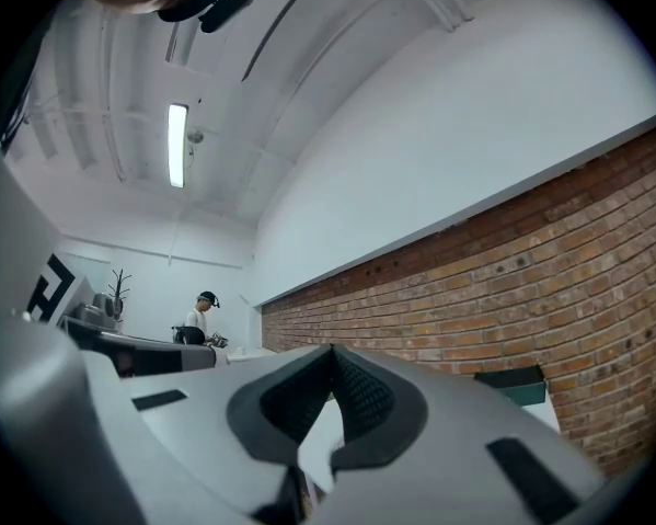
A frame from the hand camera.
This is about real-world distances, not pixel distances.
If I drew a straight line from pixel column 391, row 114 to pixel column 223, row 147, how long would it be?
About 207.4 centimetres
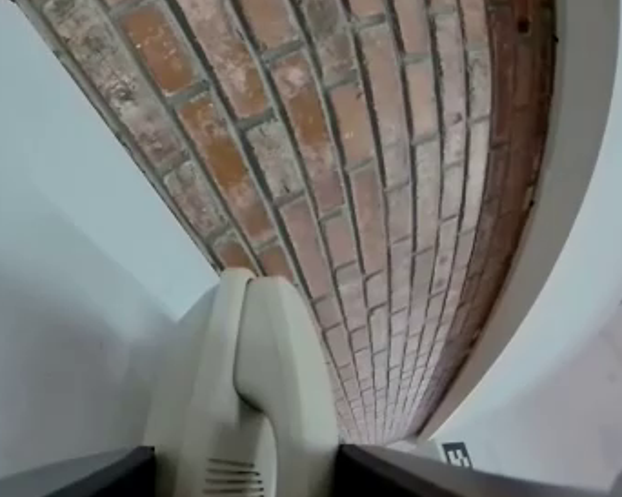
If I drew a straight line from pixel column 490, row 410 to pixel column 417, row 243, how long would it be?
About 195.7 centimetres
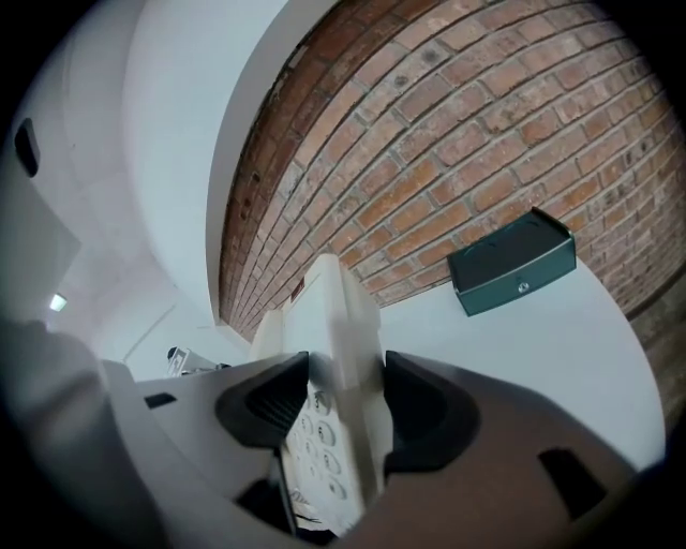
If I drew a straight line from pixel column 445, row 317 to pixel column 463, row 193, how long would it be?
About 28.4 centimetres
